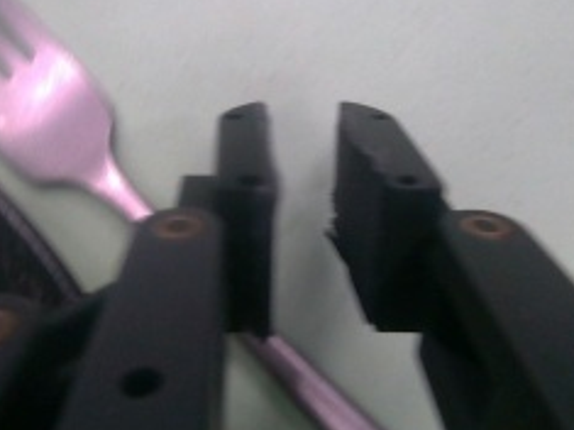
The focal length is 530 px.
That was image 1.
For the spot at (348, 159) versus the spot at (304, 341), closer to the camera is the spot at (348, 159).
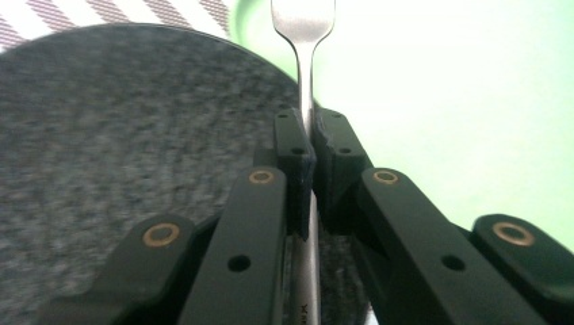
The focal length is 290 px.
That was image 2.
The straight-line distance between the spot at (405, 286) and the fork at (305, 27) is 4 inches.
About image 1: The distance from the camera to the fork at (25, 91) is 4 inches.
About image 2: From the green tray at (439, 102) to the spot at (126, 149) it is 7 inches.
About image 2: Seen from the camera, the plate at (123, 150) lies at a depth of 5 inches.
